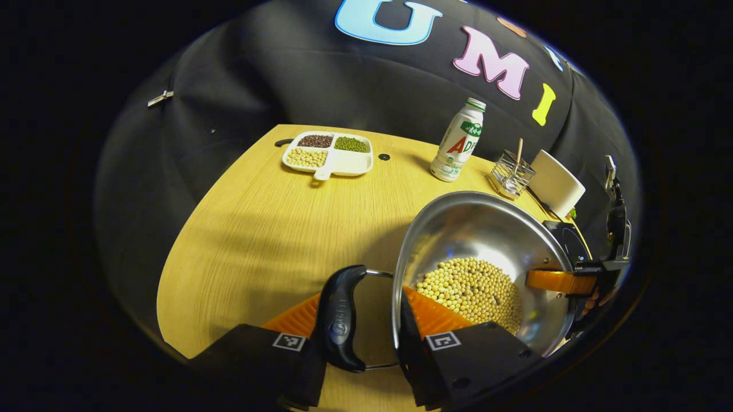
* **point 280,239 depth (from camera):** 7.3 in.
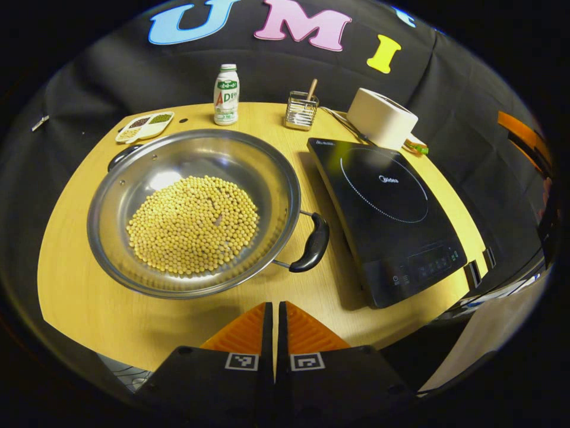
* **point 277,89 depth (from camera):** 23.4 in.
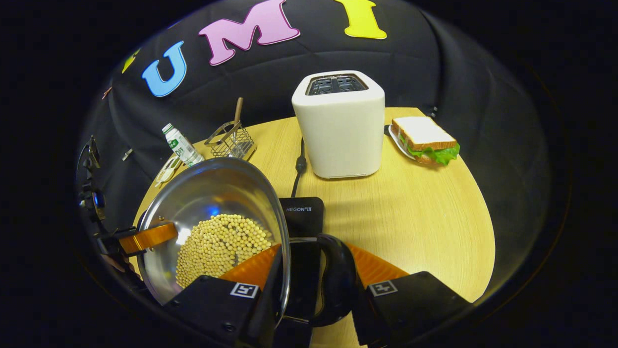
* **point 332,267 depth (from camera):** 3.7 in.
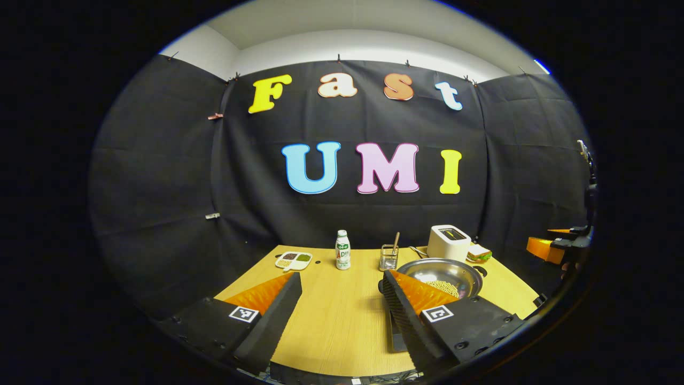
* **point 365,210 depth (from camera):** 37.5 in.
